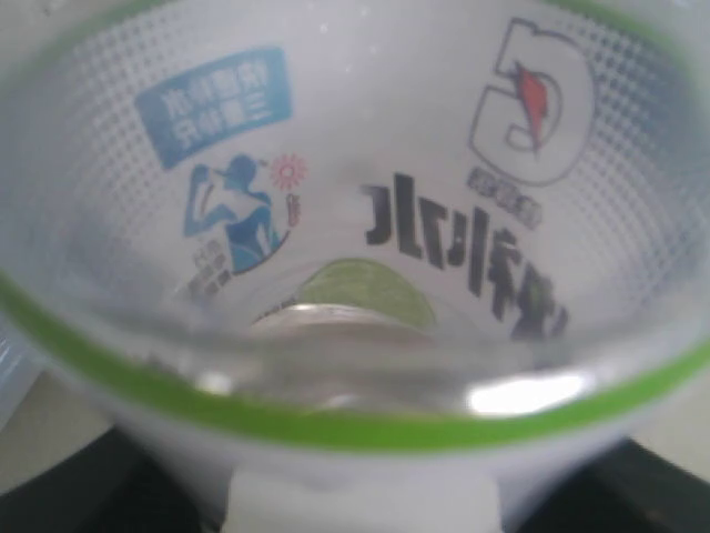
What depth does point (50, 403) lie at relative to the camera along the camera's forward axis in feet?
0.544

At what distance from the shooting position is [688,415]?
0.265 m

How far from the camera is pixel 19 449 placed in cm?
15.4

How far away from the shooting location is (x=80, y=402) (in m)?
0.169

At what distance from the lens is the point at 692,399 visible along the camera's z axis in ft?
0.899

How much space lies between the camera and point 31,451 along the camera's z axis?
0.155 m

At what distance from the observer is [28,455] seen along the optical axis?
15.4 centimetres
